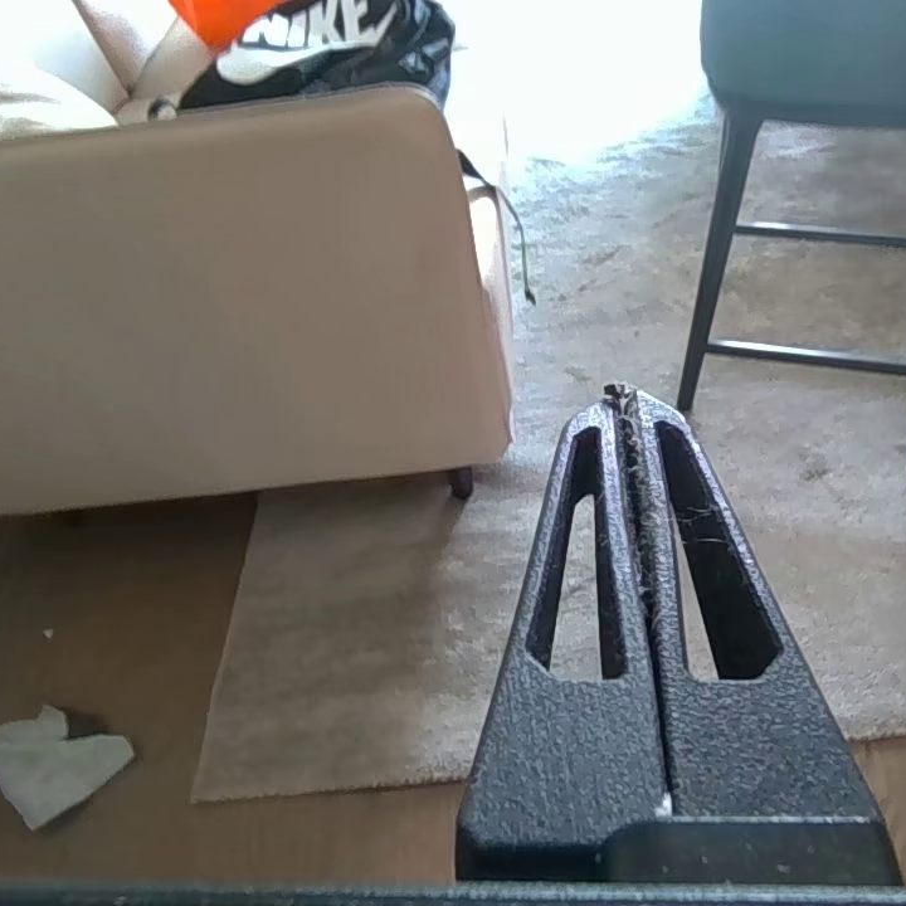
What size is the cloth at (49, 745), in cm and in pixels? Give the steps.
Actual size ~ 12.9 cm
Endpoints: (27, 718), (89, 796)
Size in pixels = sqrt((89 - 27)**2 + (796 - 718)**2) = 100 px
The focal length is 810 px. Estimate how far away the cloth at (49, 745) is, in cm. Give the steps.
Distance from the camera = focal length * actual size / size in pixels = 810 * 12.9 / 100 = 104.5 cm
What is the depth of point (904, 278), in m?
1.516
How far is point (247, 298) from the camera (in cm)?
89.9
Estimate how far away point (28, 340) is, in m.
0.921
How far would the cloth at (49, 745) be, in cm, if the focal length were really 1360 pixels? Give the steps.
Distance from the camera = focal length * actual size / size in pixels = 1360 * 12.9 / 100 = 175.4 cm
